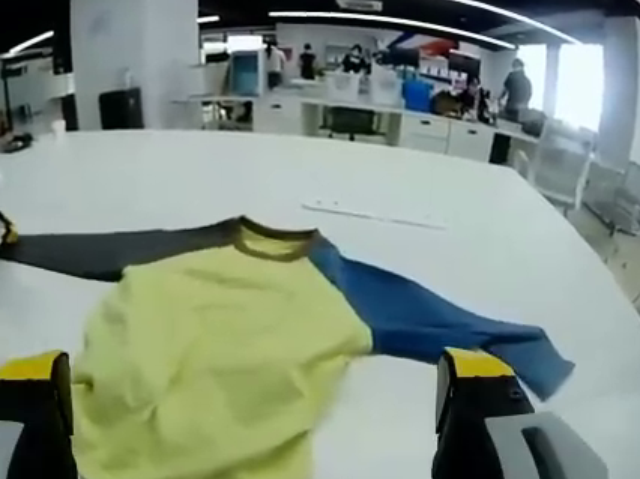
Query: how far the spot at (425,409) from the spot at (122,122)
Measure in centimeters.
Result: 287 centimetres
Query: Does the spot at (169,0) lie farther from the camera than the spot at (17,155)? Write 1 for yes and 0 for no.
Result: 1
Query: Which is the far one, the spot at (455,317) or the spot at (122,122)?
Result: the spot at (122,122)
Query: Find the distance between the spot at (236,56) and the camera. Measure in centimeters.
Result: 220 centimetres
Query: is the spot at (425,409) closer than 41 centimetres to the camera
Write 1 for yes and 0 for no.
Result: 1
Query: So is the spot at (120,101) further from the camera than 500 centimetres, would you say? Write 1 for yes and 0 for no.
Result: 0
